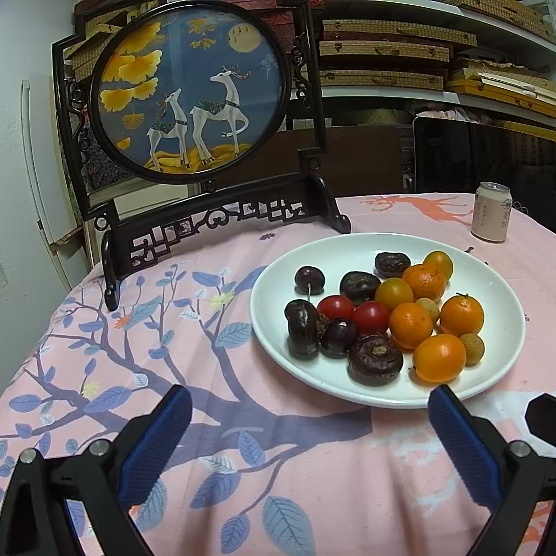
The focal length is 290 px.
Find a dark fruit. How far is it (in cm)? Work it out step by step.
Position in the image: (374, 359)
Edges: (347, 360), (403, 360)
Size in pixels = 403 − 347 = 56 px
True size ≈ 4.1 cm
Distance = focal length × true size ÷ size in pixels = 290 × 4.1 ÷ 56 = 21.2 cm
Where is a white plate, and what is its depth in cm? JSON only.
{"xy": [493, 334], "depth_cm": 22.9}
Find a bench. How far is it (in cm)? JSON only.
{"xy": [261, 477], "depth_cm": 15.9}
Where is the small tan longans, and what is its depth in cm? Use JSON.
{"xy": [471, 342], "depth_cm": 20.1}
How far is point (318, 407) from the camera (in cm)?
20.3
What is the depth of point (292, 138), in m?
1.005
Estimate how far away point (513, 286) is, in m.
0.300
